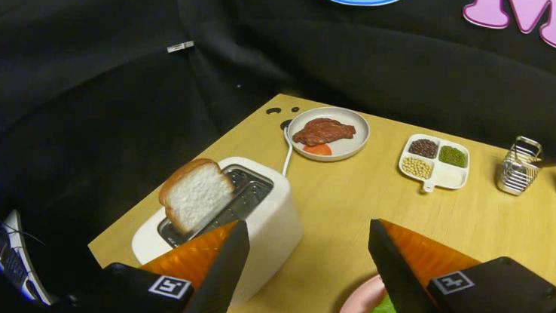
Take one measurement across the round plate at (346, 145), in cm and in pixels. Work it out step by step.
True size ≈ 21.6 cm
Opposite edges: (284, 134), (370, 134)
Apparent size = 370 − 284 = 86 px
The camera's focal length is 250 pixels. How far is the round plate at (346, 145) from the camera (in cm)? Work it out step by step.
Distance = focal length × true size / apparent size = 250 × 21.6 / 86 = 62.8 cm
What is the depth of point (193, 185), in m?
0.245
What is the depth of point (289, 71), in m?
0.782
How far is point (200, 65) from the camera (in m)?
0.826
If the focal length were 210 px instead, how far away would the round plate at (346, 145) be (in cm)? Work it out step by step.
Distance = focal length × true size / apparent size = 210 × 21.6 / 86 = 52.7 cm
